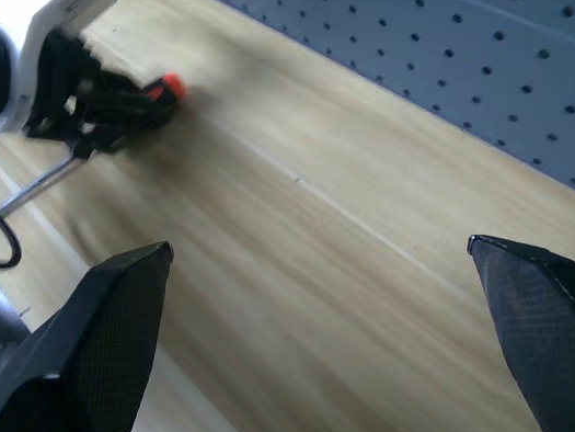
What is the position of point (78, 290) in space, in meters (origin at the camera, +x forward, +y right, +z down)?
(0.075, -0.037, 0.013)

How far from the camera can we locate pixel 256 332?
257 millimetres

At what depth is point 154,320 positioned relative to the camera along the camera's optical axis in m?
0.092

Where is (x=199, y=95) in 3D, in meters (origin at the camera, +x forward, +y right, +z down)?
(0.355, -0.072, -0.099)

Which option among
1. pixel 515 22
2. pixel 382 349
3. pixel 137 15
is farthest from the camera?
pixel 137 15

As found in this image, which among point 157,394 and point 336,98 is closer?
point 157,394

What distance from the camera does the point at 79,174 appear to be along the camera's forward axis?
1.097ft

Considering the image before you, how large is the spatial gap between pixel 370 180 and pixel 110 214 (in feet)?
0.616

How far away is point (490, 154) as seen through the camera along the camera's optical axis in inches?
11.37

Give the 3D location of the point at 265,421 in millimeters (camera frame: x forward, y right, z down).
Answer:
(235, -12, 113)

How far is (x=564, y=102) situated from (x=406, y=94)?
10.7 cm

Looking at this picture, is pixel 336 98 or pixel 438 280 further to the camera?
pixel 336 98

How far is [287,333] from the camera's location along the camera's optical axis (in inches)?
9.99

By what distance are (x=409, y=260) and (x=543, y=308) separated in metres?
0.189

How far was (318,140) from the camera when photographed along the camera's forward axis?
314 mm

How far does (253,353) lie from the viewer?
25.2 cm

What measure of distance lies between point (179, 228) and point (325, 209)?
0.102 m

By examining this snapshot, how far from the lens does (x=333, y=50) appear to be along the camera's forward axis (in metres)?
0.334

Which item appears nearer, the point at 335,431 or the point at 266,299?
the point at 335,431

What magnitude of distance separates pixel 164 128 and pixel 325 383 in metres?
0.226

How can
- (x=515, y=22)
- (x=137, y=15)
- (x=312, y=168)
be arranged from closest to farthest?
1. (x=515, y=22)
2. (x=312, y=168)
3. (x=137, y=15)

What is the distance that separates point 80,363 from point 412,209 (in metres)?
0.244

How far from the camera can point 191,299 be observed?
0.272 metres
